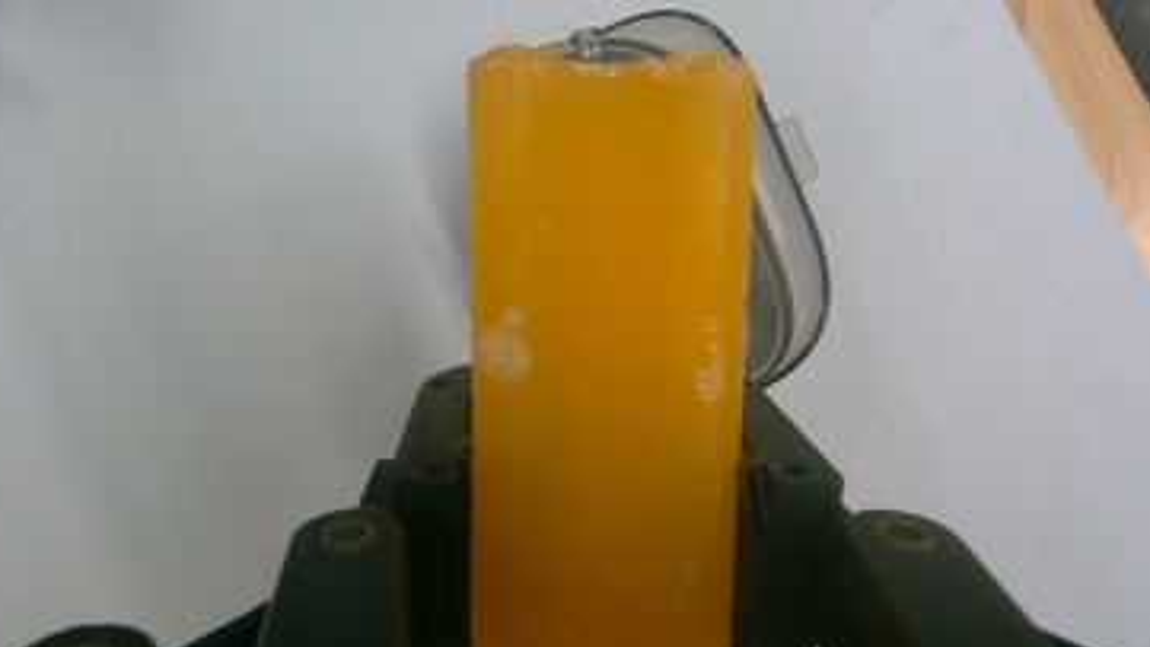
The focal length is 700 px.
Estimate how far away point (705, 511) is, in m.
0.077
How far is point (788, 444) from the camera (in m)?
0.083
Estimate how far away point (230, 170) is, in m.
0.251
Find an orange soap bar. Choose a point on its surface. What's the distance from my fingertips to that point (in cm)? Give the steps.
Where the fingertips would meet: at (579, 422), depth ≈ 11.2 cm
Orange soap bar: at (613, 151), depth ≈ 7.1 cm
Ahead = object depth − fingertip depth = 7.1 − 11.2 = -4.1 cm
Right of the fingertips ≈ 0.0 cm
Down from the fingertips ≈ -3.0 cm
Total distance = √(ahead² + right² + down²) = √((-4.1)² + 0.0² + (-3.0)²) = 5.1 cm
